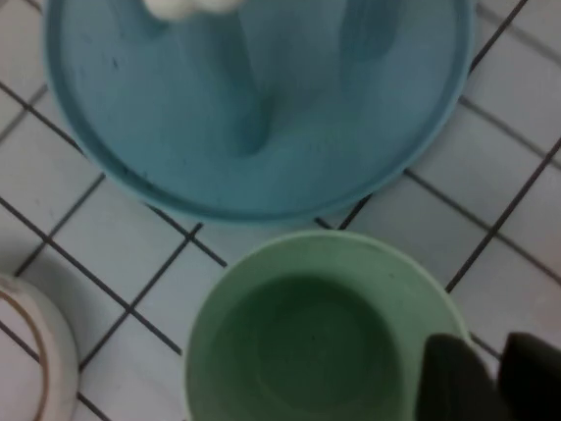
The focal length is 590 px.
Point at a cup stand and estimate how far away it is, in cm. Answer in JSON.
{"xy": [327, 157], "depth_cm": 25.9}
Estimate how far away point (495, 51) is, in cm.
27.1
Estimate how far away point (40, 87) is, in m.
0.279
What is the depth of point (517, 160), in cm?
26.0
